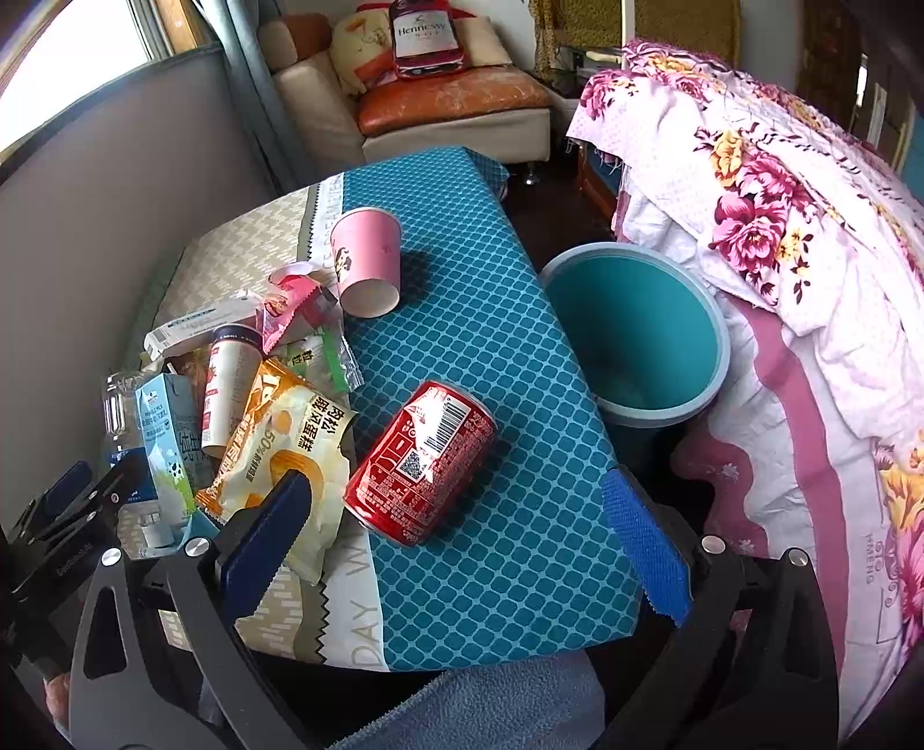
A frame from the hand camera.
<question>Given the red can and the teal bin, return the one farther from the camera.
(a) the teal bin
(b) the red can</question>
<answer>a</answer>
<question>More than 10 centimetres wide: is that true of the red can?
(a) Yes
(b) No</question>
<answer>b</answer>
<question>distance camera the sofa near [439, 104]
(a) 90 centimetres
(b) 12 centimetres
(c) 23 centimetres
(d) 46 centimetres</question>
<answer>a</answer>
